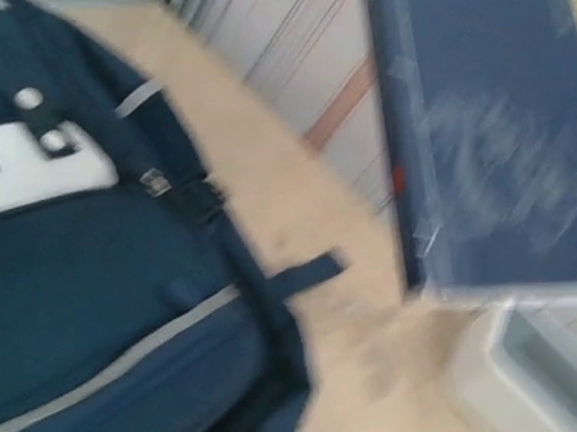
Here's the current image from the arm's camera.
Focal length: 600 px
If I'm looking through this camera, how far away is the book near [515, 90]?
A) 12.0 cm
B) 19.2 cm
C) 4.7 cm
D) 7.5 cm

B)

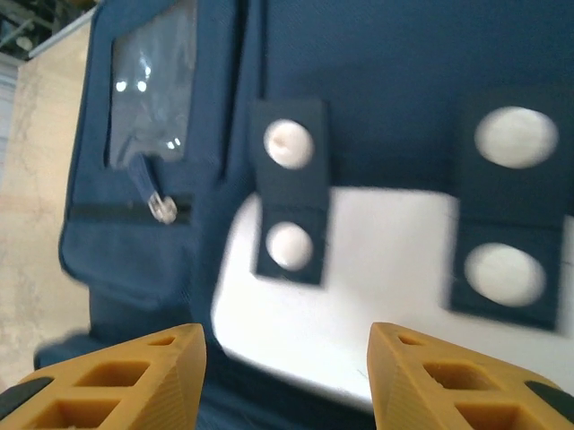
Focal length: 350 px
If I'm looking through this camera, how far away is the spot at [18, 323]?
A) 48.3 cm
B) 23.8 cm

A)

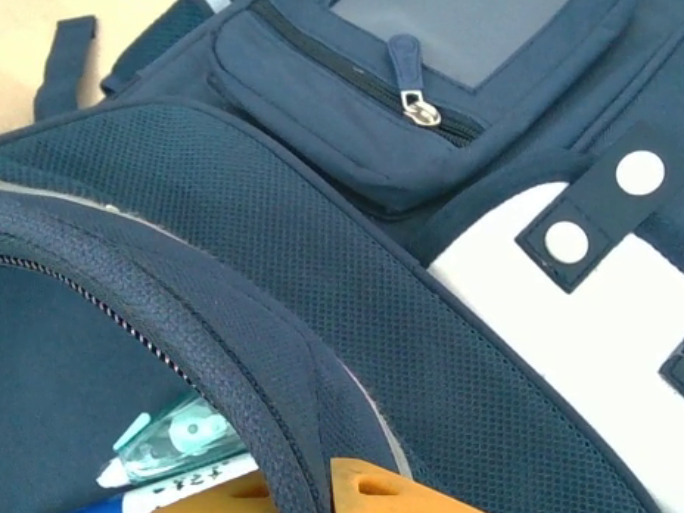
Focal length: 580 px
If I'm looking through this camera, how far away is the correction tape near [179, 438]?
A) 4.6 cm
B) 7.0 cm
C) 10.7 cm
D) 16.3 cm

D)

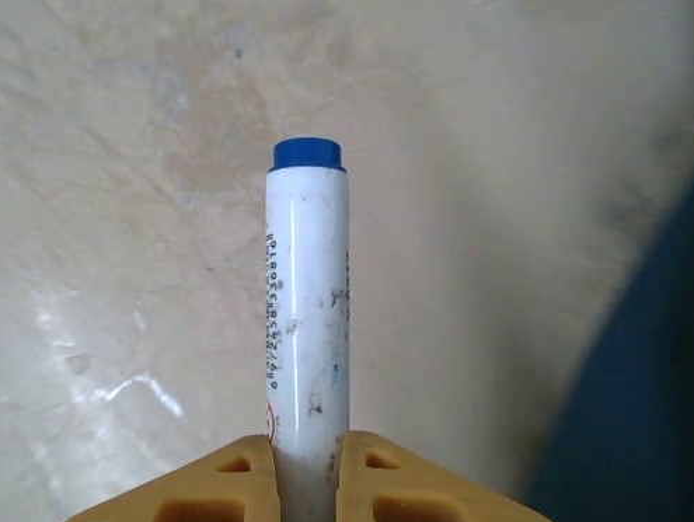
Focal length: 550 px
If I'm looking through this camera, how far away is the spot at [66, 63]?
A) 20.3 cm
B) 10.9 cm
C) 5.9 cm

A)

